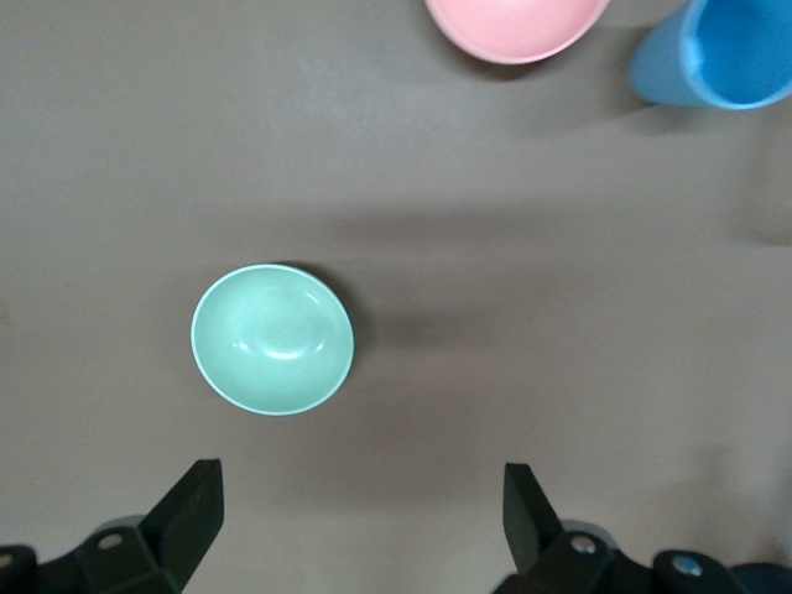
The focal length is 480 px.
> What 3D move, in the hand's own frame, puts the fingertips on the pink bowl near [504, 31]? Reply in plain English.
To get to the pink bowl near [504, 31]: 9.4 cm to the right, 24.0 cm up and 23.0 cm forward.
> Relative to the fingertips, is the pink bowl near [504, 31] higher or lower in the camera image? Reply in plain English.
The pink bowl near [504, 31] is higher in the camera image.
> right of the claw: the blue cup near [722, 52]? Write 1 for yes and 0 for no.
1
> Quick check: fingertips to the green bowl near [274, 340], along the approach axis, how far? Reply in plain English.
About 29.1 cm along the axis.
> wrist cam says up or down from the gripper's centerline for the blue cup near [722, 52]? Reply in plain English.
The gripper should go up.
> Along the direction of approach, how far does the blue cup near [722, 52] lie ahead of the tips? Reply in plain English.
Looks like 21.7 cm.
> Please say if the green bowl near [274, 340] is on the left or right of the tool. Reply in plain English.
Should be left.
